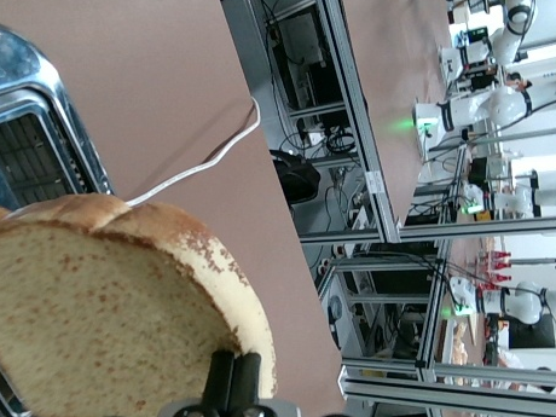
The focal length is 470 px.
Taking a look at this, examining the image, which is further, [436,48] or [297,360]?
[436,48]

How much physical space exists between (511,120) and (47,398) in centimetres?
206.2

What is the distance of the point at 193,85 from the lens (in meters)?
0.691

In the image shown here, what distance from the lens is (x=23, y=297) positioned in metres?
0.175

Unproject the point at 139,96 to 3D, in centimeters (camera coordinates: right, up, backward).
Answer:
(-17.7, 14.3, -59.1)

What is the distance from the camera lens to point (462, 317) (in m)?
2.394

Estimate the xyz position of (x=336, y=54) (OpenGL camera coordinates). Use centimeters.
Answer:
(17.4, 45.9, -140.0)

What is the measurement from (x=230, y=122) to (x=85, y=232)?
25.01 inches

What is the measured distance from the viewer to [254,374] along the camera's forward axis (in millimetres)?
143

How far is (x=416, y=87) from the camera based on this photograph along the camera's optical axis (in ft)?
6.959

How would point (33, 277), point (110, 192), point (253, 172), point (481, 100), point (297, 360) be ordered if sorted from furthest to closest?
point (481, 100)
point (297, 360)
point (253, 172)
point (110, 192)
point (33, 277)

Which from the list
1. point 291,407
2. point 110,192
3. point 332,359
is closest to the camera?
point 291,407

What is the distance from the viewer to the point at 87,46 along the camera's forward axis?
20.62 inches

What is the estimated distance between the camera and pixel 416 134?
6.629 feet

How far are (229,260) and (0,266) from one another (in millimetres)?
90

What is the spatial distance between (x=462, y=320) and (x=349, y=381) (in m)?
1.462

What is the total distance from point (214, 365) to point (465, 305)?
249.3 centimetres

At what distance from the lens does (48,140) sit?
27.4cm

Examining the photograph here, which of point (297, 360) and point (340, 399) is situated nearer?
point (297, 360)

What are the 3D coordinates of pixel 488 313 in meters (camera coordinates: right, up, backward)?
(1.125, -0.562, -2.518)

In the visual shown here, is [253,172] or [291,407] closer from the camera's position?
[291,407]

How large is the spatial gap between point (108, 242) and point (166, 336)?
0.126 feet

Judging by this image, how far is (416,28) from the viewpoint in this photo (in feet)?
7.316
